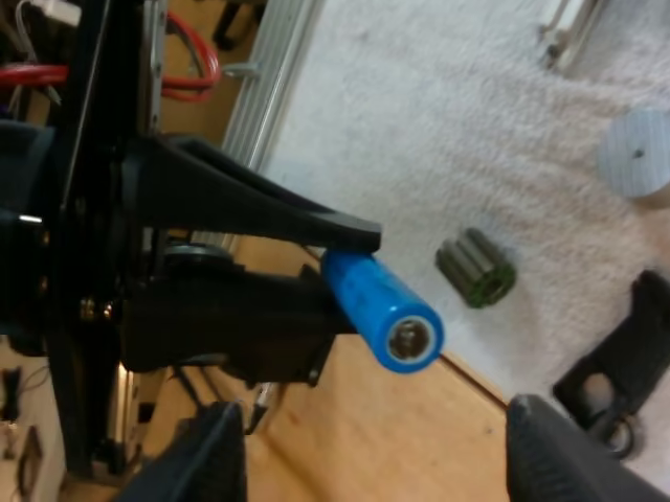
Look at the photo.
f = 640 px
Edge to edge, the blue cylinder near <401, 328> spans 1.7 cm.
